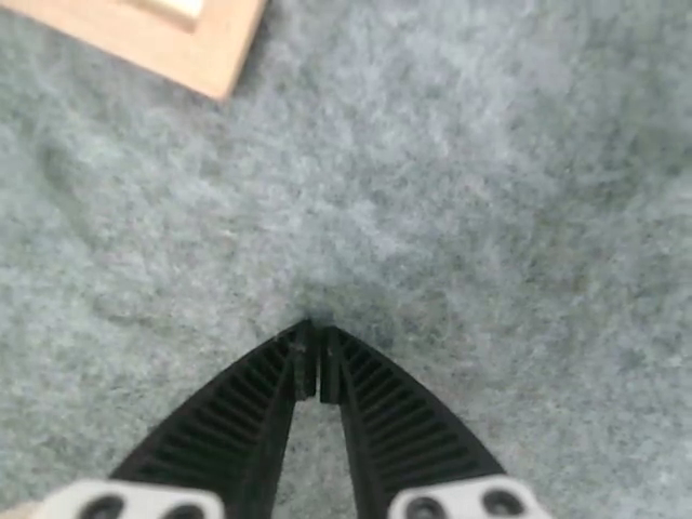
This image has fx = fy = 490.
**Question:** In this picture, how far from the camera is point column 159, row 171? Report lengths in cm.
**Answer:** around 10.5 centimetres

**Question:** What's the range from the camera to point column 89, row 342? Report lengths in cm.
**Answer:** around 11.5 centimetres

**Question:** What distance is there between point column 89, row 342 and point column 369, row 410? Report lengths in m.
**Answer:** around 0.069 metres

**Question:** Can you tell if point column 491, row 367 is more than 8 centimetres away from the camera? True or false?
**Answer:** true

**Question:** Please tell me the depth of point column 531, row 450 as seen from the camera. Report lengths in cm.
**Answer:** around 13.4 centimetres

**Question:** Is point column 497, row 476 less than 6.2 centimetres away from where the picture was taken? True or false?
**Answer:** false

